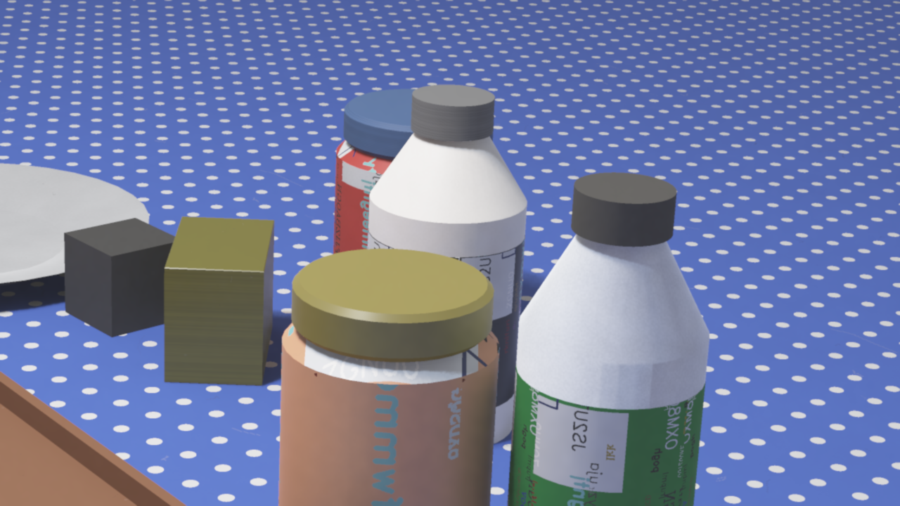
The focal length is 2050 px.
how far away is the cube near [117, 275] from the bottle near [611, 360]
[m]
0.315m
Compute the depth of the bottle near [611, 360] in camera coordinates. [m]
0.584m
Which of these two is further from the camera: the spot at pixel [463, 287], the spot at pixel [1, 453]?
the spot at pixel [1, 453]
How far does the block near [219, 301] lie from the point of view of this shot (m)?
0.794m
